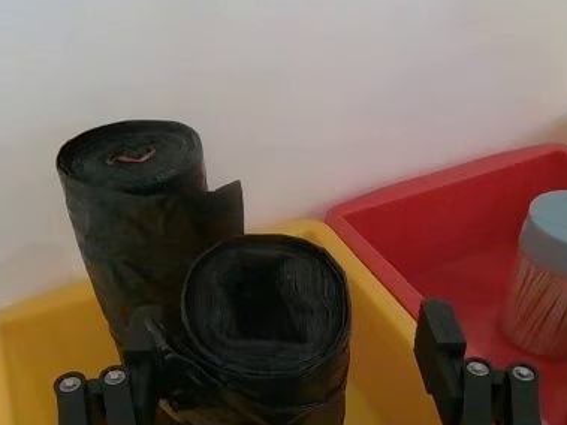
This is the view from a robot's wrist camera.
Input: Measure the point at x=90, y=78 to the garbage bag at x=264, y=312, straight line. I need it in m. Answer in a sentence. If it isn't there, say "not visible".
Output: My estimate is 0.153 meters.
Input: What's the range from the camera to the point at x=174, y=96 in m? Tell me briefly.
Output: Estimated at 0.269 meters.
